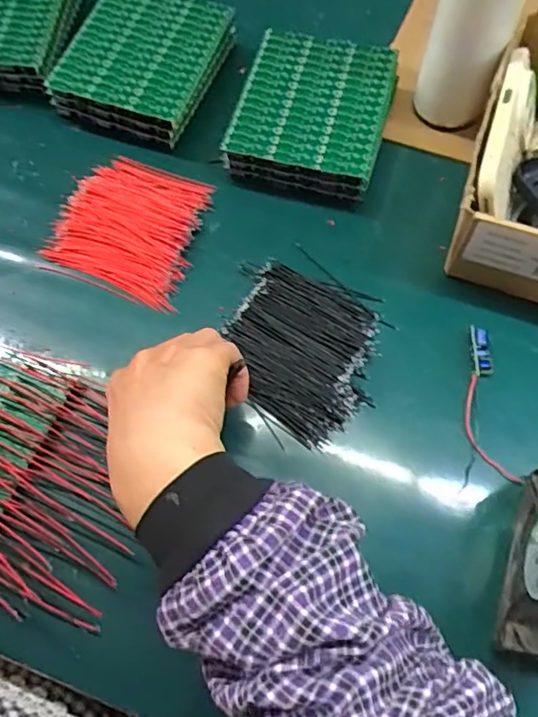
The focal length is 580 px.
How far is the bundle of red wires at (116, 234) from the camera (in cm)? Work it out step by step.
Edge pixels: (56, 220), (187, 265)
Actual size ≈ 11.7 cm
Size in the image = √((187 − 56)² + (265 − 220)²) = 139 px
Depth = focal length × actual size ÷ size in the image = 580 × 11.7 ÷ 139 = 48.8 cm
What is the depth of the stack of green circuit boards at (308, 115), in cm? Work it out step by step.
Edge pixels: (239, 97), (384, 127)
Actual size ≈ 13.3 cm
Size in the image = √((384 − 239)² + (127 − 97)²) = 148 px
Depth = focal length × actual size ÷ size in the image = 580 × 13.3 ÷ 148 = 52.1 cm
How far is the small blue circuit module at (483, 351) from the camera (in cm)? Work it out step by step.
Edge pixels: (477, 327), (484, 377)
Actual size ≈ 3.8 cm
Size in the image = √((484 − 477)² + (377 − 327)²) = 50 px
Depth = focal length × actual size ÷ size in the image = 580 × 3.8 ÷ 50 = 44.1 cm
